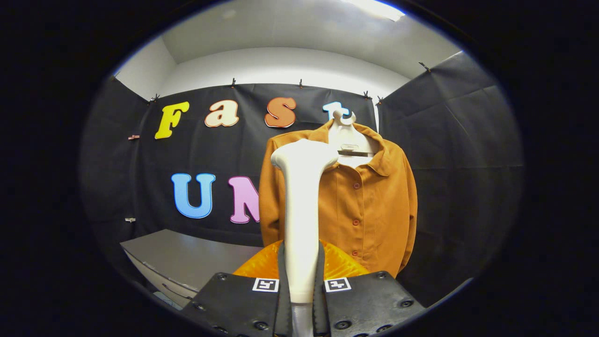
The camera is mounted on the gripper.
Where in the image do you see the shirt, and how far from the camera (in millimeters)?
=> (369, 206), 354 mm
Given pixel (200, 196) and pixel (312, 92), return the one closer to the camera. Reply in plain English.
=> Between pixel (312, 92) and pixel (200, 196), the nearer to the camera turns out to be pixel (200, 196).
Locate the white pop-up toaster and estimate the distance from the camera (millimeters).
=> I can't find the white pop-up toaster in this picture.
